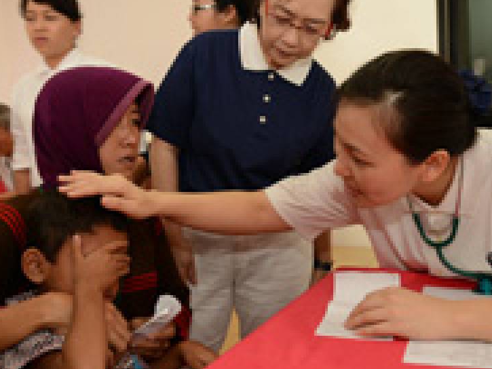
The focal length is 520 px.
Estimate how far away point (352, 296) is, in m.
0.953
